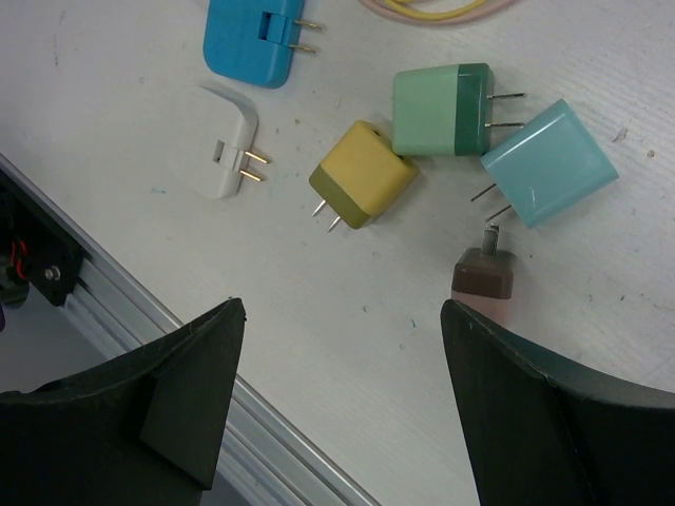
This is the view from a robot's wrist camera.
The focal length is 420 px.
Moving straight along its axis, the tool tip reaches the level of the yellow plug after 8.8 centimetres.
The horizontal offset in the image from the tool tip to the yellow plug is 1.0 centimetres to the right.
